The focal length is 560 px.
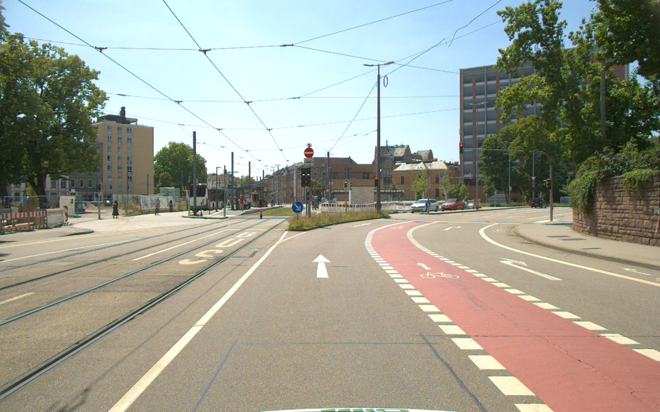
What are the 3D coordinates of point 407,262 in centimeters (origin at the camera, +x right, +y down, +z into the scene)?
(187, 149, 1436)

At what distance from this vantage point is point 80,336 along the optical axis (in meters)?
6.55

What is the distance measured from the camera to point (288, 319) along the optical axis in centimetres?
752

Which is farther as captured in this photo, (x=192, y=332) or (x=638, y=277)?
(x=638, y=277)

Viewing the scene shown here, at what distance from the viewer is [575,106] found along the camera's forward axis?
35.4m

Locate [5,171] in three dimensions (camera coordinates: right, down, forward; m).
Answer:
(-38.78, -3.51, 65.27)

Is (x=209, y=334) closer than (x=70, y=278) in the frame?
Yes

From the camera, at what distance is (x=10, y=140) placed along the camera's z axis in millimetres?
62648

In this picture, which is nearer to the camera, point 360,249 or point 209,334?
point 209,334

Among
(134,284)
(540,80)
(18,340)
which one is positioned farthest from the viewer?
(540,80)

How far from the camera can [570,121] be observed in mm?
36002

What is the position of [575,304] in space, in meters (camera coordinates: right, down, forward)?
(3.81, 1.54, 8.78)

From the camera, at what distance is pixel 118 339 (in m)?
6.40

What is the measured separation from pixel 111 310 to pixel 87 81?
7349 cm

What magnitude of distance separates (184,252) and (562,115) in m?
28.4

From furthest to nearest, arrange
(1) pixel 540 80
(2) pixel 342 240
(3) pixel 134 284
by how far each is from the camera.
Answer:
(1) pixel 540 80 > (2) pixel 342 240 > (3) pixel 134 284

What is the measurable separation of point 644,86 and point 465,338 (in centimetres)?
3416

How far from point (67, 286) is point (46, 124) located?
201 ft

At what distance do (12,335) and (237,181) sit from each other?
73.9 meters

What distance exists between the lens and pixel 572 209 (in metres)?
27.1

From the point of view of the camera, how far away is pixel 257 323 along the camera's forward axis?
7333mm

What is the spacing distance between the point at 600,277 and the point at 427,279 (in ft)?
12.7

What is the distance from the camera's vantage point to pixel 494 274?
1231 cm
